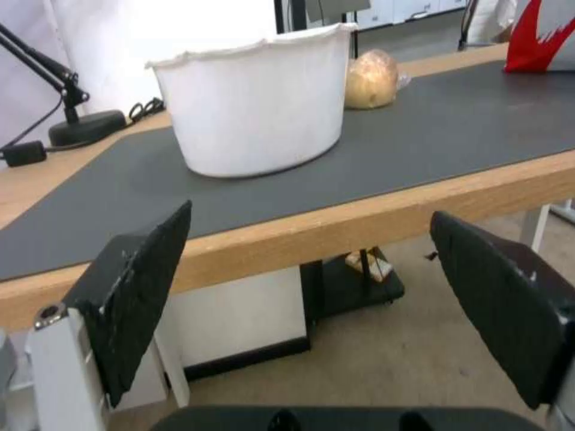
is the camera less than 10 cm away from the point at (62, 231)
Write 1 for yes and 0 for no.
0
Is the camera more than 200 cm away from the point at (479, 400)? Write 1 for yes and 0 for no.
0
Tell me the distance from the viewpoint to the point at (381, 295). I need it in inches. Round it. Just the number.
47
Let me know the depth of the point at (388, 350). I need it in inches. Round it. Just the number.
44
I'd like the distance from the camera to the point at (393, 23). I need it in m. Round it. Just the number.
2.81
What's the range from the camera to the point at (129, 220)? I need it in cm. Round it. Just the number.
26
